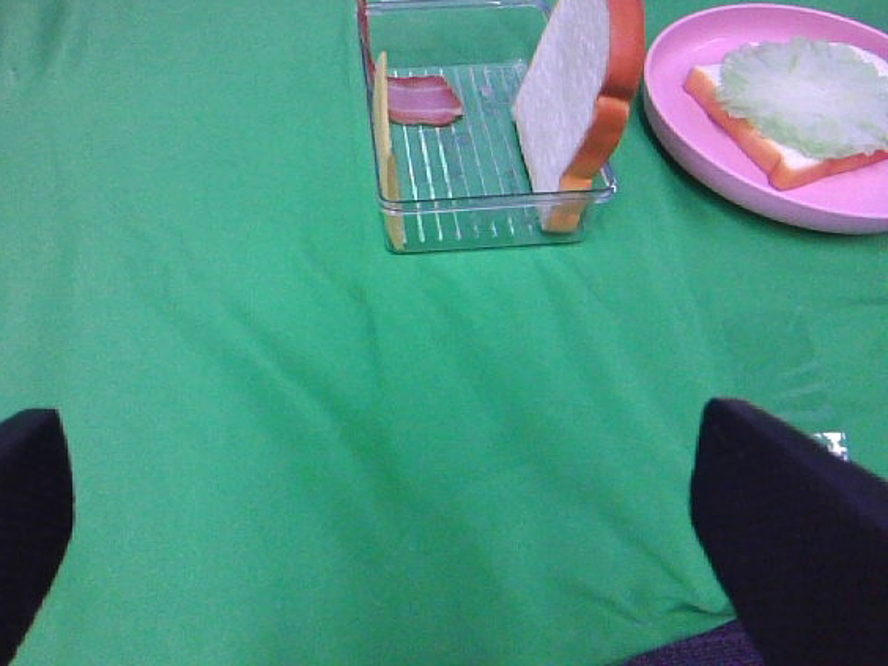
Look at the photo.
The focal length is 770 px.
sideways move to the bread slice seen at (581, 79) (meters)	right: 0.11
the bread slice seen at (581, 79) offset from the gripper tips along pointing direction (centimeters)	32
